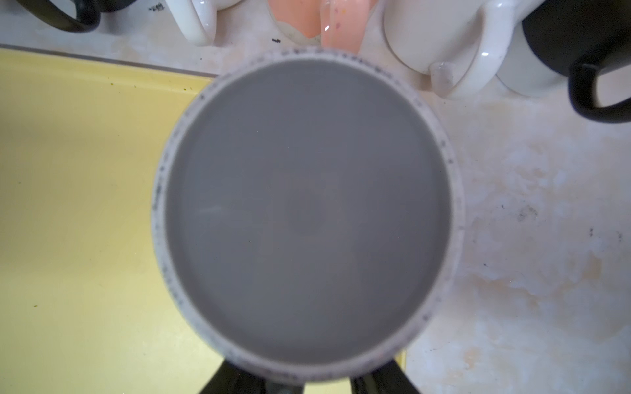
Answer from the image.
Operator: For someone standing across from the camera and looking straight back at it, is the white mug at column 434, row 32 to the right or left of the black mug at column 58, row 15?
Robot: Left.
Operator: Trading the positions of the white mug at column 434, row 32 and the black mug at column 58, row 15, which of them, the white mug at column 434, row 32 or the black mug at column 58, row 15, moves to the left?
Robot: The white mug.
